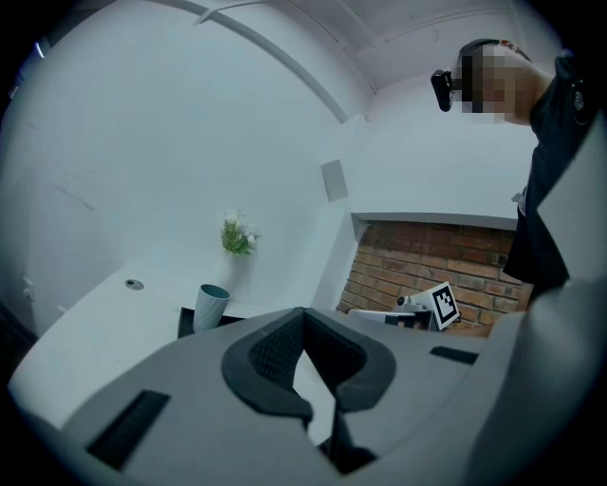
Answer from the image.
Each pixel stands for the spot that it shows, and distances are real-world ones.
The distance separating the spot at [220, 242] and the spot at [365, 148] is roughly 1.017m.
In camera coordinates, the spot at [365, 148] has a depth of 0.815m.
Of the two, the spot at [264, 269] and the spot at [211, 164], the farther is the spot at [264, 269].
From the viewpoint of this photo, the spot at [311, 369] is 0.336m away.
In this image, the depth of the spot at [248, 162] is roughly 0.540m.
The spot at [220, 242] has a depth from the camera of 0.514m.
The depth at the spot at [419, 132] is 0.571m.
